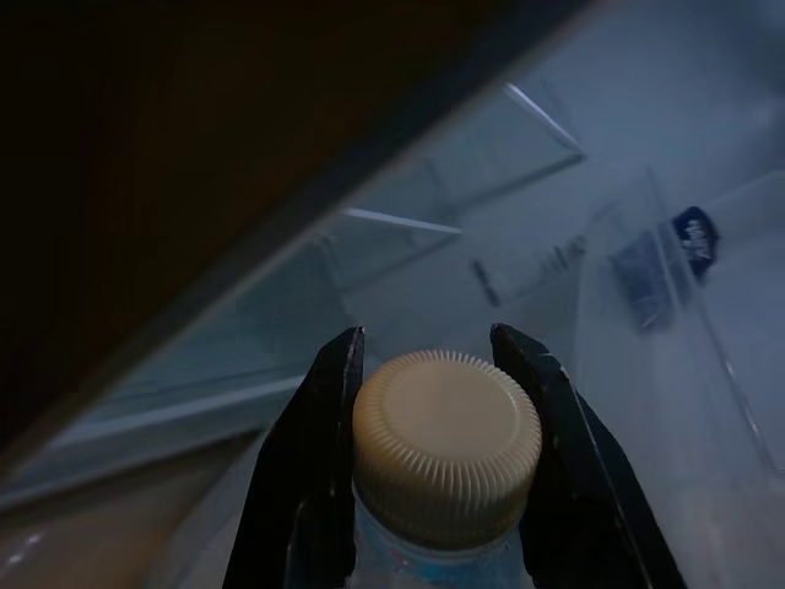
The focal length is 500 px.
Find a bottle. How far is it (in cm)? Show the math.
Location: (448, 442)
Endpoints: (354, 468), (532, 473)
Apparent size = sqrt((532 - 354)**2 + (473 - 468)**2) = 178 px
Physical size ~ 2.5 cm
Depth = focal length * physical size / apparent size = 500 * 2.5 / 178 = 7.0 cm
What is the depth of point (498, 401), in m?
0.075
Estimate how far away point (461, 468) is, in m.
0.066
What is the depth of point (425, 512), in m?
0.067
